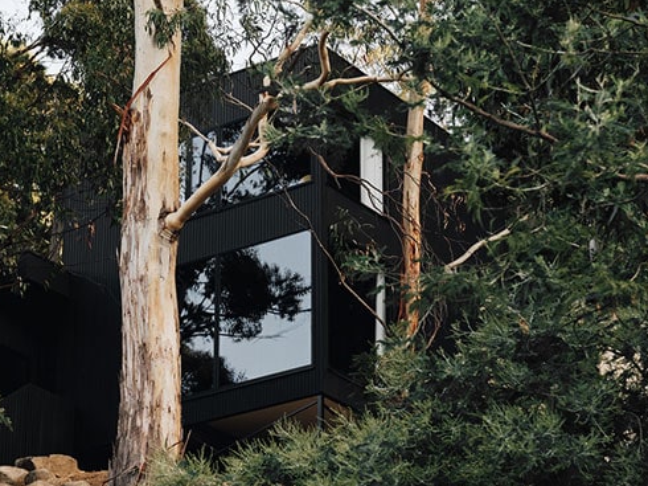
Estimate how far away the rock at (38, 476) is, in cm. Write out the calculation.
Edge pixels: (24, 477), (56, 477)
Physical span ≈ 36.8 cm
Span in pixels = 56 − 24 = 32 px
Focal length ≈ 1490 px
Distance = focal length × physical span ÷ span in pixels = 1490 × 36.8 ÷ 32 = 1713.5 cm
